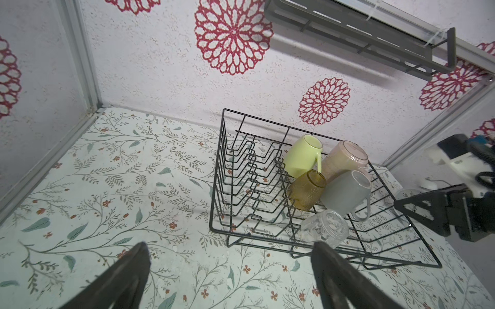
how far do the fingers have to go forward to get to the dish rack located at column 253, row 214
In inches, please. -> ~9.8 in
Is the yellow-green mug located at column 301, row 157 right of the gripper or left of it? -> right
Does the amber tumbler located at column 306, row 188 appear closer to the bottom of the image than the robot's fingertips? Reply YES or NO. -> NO
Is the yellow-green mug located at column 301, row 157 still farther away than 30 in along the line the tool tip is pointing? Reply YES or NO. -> NO
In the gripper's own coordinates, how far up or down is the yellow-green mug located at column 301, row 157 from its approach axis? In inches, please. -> down by 5.3 in
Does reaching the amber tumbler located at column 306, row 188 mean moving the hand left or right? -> right
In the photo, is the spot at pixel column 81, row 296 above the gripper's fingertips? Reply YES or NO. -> NO
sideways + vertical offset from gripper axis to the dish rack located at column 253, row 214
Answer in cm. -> right by 5.4 cm; down by 22.3 cm
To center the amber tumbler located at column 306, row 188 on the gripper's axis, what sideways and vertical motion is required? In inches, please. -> right by 7.1 in; down by 6.6 in
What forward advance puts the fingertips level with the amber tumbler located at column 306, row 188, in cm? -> ~26.9 cm
